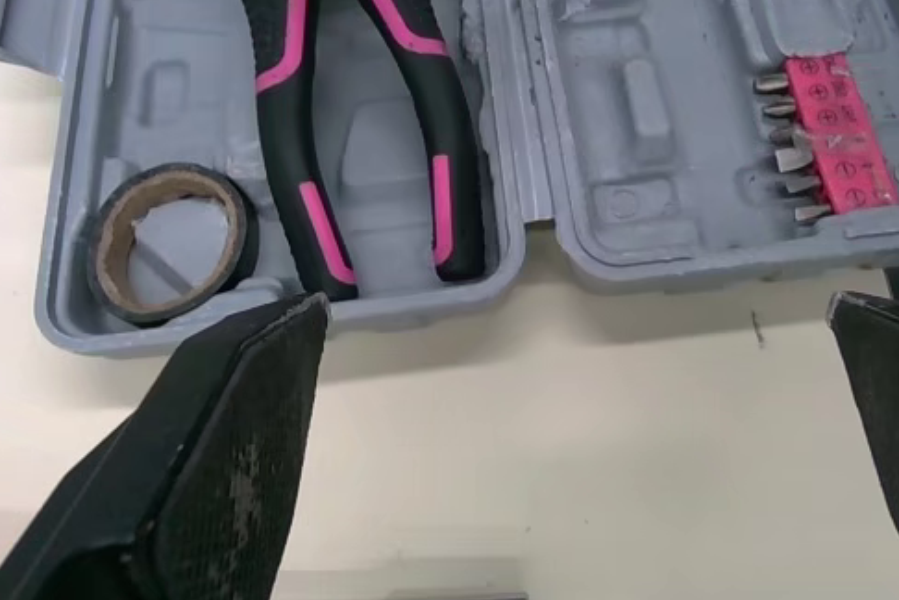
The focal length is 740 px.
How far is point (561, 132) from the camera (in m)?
0.186
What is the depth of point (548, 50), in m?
0.195
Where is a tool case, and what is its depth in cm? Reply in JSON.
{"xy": [609, 45], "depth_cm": 21.1}
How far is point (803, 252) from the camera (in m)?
0.171
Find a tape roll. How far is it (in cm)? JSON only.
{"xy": [169, 184], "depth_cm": 19.4}
